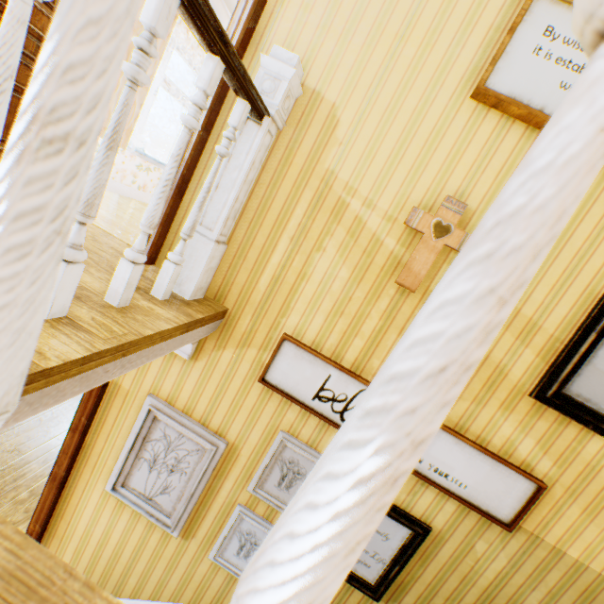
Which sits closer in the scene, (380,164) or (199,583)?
(380,164)

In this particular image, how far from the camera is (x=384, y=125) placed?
194cm

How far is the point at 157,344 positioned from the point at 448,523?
91.9 inches

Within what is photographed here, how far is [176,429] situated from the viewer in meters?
2.44

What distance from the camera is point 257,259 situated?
7.16 ft

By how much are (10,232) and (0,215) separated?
1 cm

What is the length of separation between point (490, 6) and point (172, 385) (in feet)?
10.8

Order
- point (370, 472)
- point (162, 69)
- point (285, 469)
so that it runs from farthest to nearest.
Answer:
point (162, 69)
point (285, 469)
point (370, 472)

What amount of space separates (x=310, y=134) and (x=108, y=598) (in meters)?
2.26

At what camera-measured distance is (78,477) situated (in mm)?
2680

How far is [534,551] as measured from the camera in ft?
6.83

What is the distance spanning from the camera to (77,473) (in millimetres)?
2678

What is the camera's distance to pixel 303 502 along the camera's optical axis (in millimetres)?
229

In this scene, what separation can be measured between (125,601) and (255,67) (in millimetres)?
4544

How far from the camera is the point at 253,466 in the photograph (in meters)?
2.38

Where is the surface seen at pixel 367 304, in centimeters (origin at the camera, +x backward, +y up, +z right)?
(-209, -2, 45)

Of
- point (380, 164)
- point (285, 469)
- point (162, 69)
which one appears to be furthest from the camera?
point (162, 69)

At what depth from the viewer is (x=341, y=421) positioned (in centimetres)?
218

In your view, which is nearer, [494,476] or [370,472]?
[370,472]

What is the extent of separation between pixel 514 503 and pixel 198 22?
3.12m

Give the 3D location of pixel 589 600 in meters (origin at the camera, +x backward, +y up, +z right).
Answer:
(-2.06, -2.03, 1.96)

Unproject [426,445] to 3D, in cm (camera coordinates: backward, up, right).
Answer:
(-21, -10, 8)
